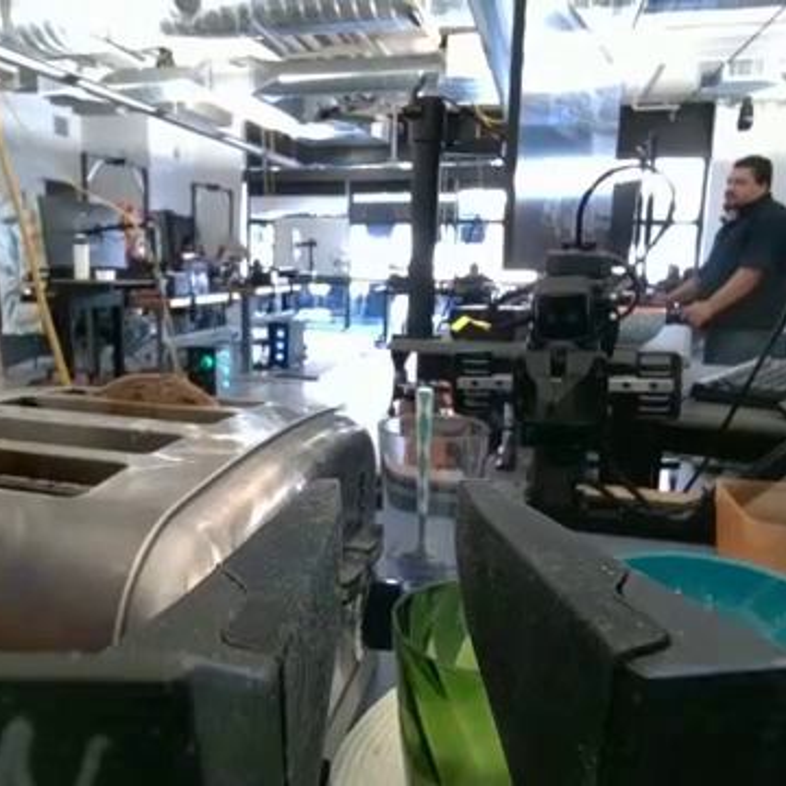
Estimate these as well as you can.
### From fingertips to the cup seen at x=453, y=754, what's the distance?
8.3 in

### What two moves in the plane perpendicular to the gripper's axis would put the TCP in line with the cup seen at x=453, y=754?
right 1.3 in, then down 6.8 in

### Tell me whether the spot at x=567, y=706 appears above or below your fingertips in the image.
below

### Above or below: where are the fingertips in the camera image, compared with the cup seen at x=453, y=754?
above

